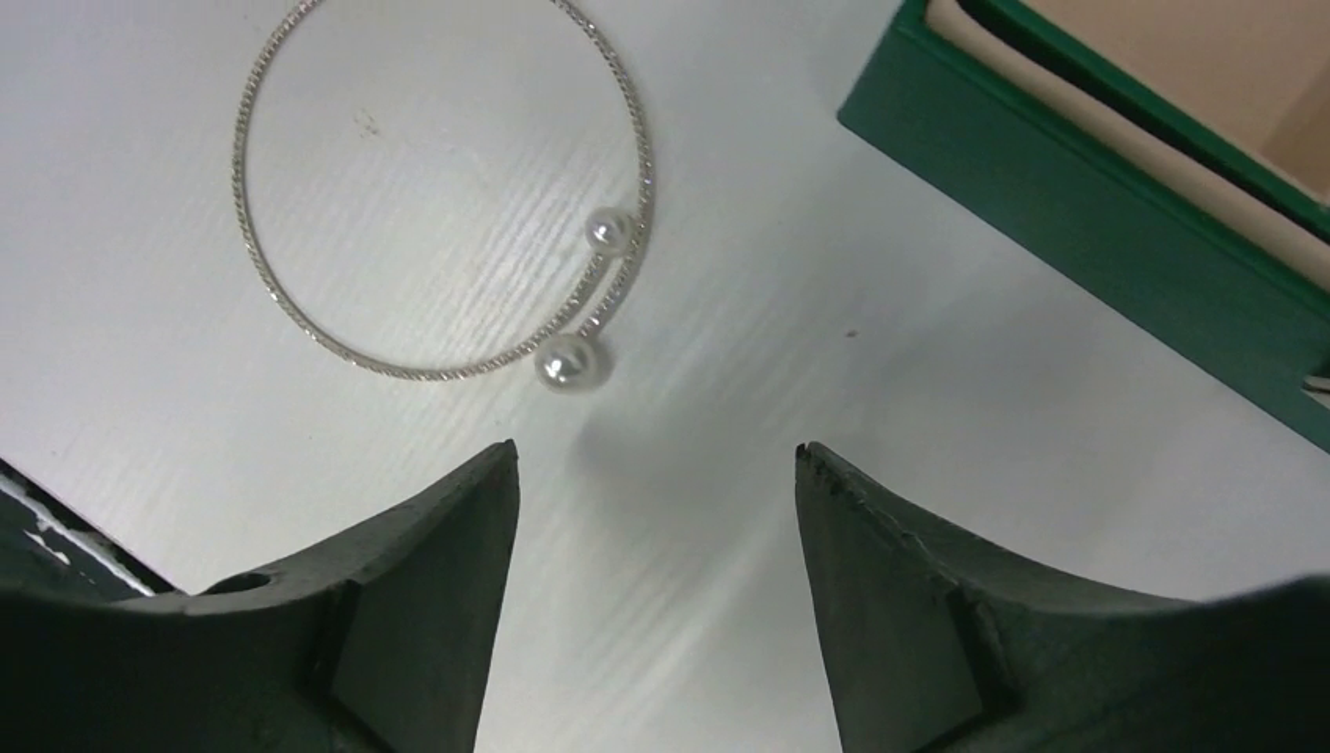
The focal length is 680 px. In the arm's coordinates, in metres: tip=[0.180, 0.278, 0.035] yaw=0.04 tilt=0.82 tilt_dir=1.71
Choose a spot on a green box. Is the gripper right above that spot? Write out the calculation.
Green box: pixel (976, 137)
Going straight down, the gripper lands at: (666, 435)
Error right in the image ≈ 0.062 m
Error up in the image ≈ 0.064 m
Image right, in the arm's axes = (cos(yaw), sin(yaw)) = (cos(0.04), sin(0.04)) = (0.999, 0.040)
Image up, in the arm's axes = (-sin(yaw), cos(yaw)) = (-0.040, 0.999)
Move = error right · image right + error up · image up = 0.062 · (0.999, 0.040) + 0.064 · (-0.040, 0.999) = (0.059, 0.066) m
Target = tip + move = (0.180, 0.278) + (0.059, 0.066) = (0.239, 0.344) m
Distance to move = √(0.059² + 0.066²) = 0.089 m
Lined up (within 0.02 m)? 0.089 ≥ 0.02, so no
